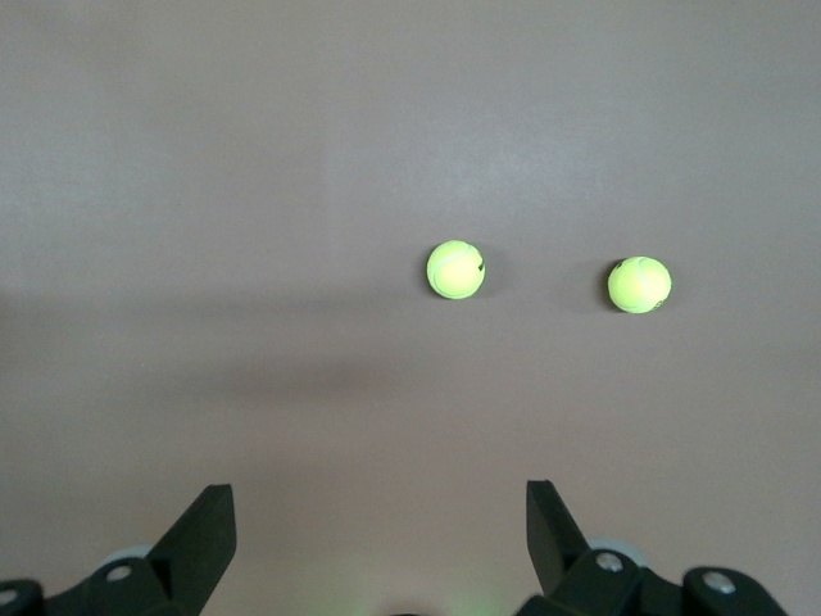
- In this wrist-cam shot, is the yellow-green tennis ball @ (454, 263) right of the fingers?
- Yes.
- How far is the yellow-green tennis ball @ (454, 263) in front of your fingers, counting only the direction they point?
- 39.8 cm.
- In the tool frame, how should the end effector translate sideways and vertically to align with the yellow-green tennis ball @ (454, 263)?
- Right by 6.0 cm, up by 6.6 cm.
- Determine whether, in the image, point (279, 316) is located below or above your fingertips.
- Above.
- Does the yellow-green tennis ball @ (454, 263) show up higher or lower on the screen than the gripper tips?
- Higher.
